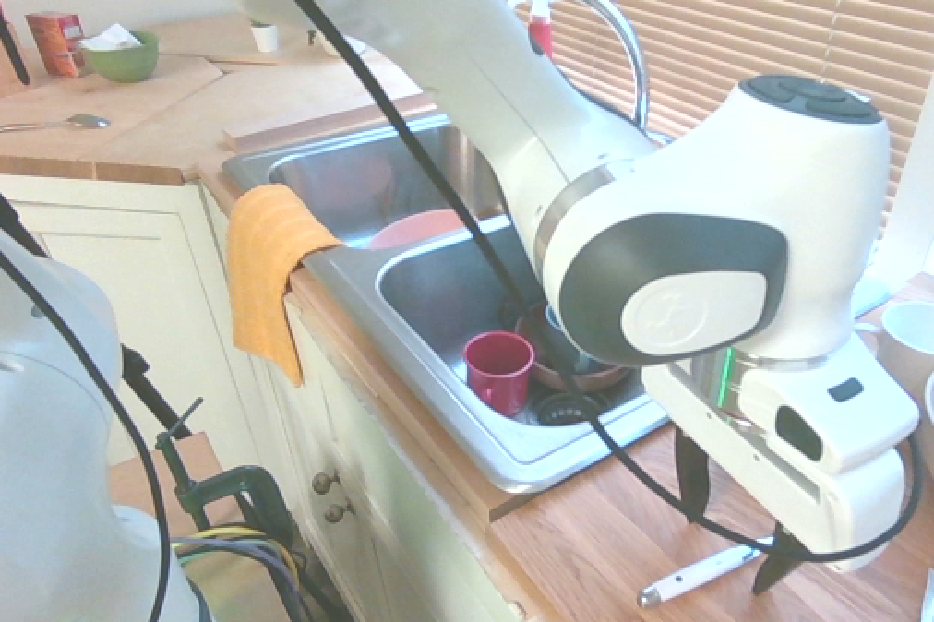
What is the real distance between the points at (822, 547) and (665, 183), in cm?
23.4
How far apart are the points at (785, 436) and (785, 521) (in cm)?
7.8
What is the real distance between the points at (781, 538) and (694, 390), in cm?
10.7
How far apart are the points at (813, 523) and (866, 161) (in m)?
0.207
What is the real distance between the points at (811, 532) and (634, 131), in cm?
25.0
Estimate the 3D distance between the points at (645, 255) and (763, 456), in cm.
18.8
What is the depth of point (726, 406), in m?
0.417
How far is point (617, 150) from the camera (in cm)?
36.9
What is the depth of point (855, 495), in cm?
37.9
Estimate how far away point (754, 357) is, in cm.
38.8
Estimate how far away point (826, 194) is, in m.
0.330
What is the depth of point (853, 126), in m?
0.319
